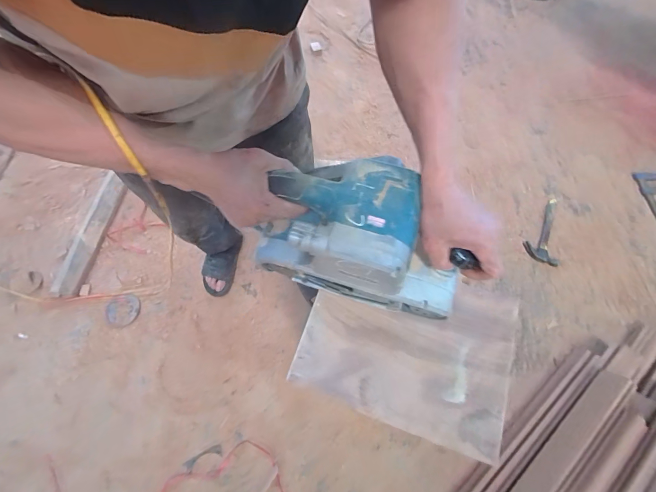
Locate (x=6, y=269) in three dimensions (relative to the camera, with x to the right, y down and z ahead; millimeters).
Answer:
(-1213, 90, 1146)

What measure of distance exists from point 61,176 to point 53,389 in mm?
896

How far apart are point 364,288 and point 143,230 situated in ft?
3.78

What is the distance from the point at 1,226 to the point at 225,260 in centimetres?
93.6

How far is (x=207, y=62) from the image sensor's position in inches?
10.16

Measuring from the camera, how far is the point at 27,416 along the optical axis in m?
0.95

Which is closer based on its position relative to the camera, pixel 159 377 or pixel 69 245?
pixel 159 377

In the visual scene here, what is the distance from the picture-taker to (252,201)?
0.36 meters

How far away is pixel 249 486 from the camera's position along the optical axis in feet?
2.86

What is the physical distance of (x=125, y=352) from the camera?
40.92 inches

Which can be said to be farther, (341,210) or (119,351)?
(119,351)

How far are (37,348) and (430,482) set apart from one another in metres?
1.35

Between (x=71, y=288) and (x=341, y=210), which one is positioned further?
(x=71, y=288)

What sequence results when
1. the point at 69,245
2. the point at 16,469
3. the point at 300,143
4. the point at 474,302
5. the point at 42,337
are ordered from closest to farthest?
1. the point at 474,302
2. the point at 300,143
3. the point at 16,469
4. the point at 42,337
5. the point at 69,245

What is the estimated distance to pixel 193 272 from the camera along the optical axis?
113.9cm

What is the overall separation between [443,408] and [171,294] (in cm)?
101.3

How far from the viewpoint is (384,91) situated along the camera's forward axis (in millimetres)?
1493

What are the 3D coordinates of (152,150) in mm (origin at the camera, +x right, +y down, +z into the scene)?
(-188, -102, 324)

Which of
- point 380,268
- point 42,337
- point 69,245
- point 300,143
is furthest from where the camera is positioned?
point 69,245

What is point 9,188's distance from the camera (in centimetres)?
127.4

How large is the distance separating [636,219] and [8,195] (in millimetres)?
2530

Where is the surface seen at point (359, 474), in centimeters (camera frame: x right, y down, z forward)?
(9.2, 66.2, 87.8)

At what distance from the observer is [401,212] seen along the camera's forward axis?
34.4 cm
